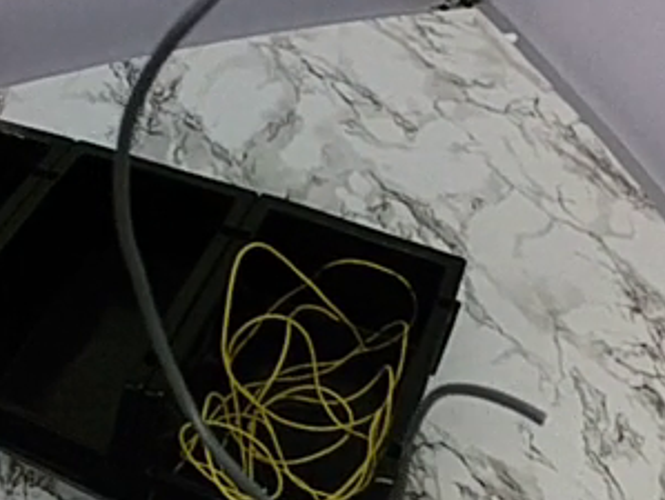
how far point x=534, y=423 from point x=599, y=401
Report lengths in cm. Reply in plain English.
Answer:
Point x=534, y=423 and point x=599, y=401 are 5.0 cm apart.
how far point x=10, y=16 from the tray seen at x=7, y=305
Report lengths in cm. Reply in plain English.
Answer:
Point x=10, y=16 and the tray seen at x=7, y=305 are 34.3 cm apart.
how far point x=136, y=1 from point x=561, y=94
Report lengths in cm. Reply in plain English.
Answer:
Point x=136, y=1 and point x=561, y=94 are 39.5 cm apart.
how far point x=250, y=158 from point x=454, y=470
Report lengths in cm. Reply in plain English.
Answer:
Point x=250, y=158 and point x=454, y=470 are 27.5 cm apart.
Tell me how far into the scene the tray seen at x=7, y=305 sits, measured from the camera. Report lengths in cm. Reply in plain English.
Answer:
Seen from the camera, the tray seen at x=7, y=305 lies at a depth of 40.4 cm.
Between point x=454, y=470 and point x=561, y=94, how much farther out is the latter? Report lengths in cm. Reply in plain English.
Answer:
Compared with point x=454, y=470, point x=561, y=94 is farther from the lens by 25.5 cm.
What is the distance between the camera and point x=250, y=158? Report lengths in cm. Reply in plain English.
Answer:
The z-distance from the camera to point x=250, y=158 is 56.4 cm.
